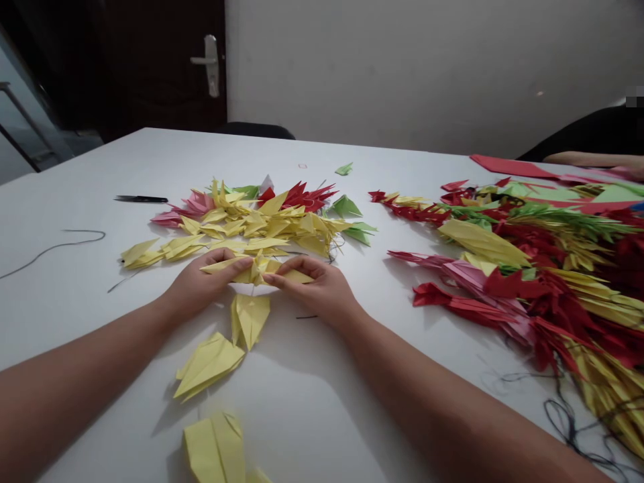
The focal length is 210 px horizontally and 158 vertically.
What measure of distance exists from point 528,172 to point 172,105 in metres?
1.705

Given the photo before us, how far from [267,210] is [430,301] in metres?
0.297

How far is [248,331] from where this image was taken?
0.205m

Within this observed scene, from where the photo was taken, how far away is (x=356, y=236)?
0.413 metres

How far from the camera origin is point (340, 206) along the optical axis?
1.512 ft

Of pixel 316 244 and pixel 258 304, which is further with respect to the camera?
pixel 316 244

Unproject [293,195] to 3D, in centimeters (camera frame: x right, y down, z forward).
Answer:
(-5.8, -12.0, 42.3)

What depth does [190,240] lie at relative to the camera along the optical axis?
27.7cm

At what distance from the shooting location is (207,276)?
7.64 inches

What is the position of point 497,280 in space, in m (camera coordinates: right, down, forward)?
(0.210, 0.065, 0.342)

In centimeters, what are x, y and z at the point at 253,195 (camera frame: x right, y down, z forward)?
(-14.0, -12.8, 42.1)

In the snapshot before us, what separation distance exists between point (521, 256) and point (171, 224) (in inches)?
20.67

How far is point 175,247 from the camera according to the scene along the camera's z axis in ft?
0.872

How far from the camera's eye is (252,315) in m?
0.217

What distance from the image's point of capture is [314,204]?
1.408ft

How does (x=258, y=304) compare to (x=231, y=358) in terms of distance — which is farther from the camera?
(x=258, y=304)

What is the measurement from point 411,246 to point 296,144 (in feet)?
2.152

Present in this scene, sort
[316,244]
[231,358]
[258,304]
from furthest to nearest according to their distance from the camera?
[316,244]
[258,304]
[231,358]

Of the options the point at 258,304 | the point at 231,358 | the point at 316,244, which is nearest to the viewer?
the point at 231,358

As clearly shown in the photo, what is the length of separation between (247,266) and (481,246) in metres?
0.371

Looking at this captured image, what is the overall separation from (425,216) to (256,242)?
1.156 ft

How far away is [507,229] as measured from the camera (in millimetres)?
468
